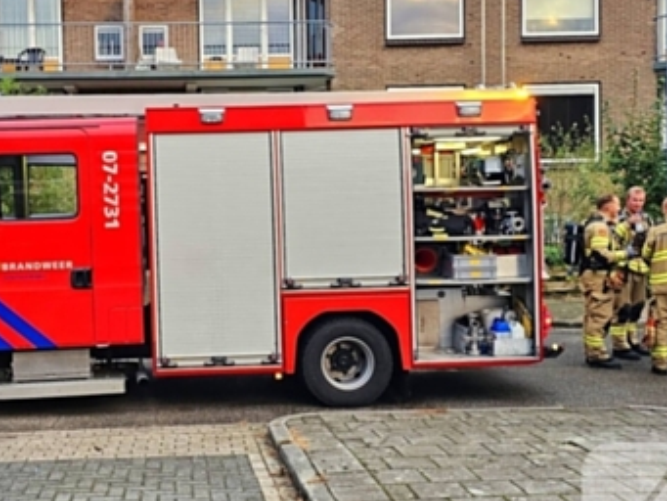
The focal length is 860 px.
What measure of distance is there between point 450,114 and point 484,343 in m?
2.09

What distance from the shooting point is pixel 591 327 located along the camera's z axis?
1010 cm

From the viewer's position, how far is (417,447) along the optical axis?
20.5 feet

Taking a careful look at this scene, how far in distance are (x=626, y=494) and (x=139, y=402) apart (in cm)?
449

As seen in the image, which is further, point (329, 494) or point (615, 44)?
point (615, 44)

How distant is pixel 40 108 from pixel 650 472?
610 cm

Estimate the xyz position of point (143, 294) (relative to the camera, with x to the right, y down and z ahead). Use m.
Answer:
(-1.69, 0.39, 7.50)

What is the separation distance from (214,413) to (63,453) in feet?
5.61

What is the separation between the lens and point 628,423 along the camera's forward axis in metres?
7.09

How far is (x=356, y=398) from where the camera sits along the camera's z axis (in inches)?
310

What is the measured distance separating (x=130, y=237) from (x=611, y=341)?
5.80 metres

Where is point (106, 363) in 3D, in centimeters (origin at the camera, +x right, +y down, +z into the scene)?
(-208, 103, 771)

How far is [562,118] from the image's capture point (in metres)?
19.6

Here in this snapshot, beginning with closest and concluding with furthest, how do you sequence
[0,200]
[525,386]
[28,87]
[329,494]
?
[329,494] → [0,200] → [525,386] → [28,87]

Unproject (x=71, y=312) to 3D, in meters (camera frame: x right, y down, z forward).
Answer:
(-2.31, 0.55, 7.36)

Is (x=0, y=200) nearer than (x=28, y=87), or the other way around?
(x=0, y=200)

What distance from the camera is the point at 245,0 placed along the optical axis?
1939 centimetres

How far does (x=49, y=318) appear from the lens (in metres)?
7.34

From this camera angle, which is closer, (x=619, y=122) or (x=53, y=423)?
(x=53, y=423)

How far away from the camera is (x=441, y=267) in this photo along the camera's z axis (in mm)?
8069

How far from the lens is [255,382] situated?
9018mm

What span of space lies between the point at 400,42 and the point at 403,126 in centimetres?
1177

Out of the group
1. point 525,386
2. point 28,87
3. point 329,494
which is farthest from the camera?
point 28,87
